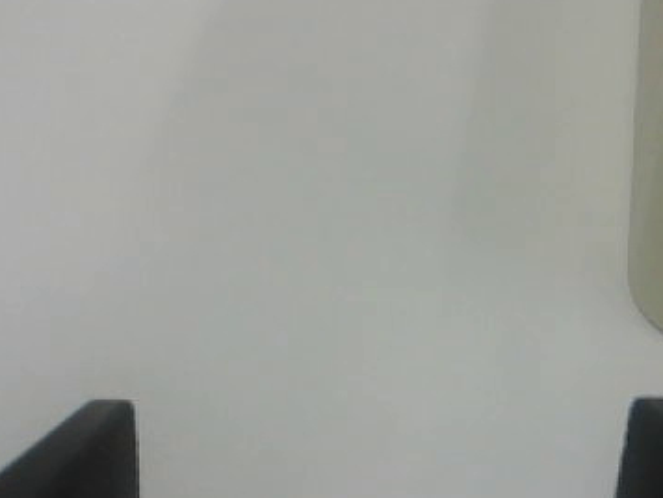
how far between the point at (188, 203) and the point at (465, 394)
Report lengths in centimeters.
Answer: The distance is about 16.6cm.
Find the depth of the point at (95, 465). Report lengths in centimeters.
Answer: About 10.4cm from the camera.
What distance separates the point at (80, 387) from the camera? Report lengths in centimeters.
Answer: It's 39.7cm away.
Has the point at (188, 203) got more than 26cm of space between it and the camera? Answer yes or no.
Answer: Yes.
In this image, is the point at (374, 142) over 100cm away from the camera? Answer yes or no.
Answer: No.
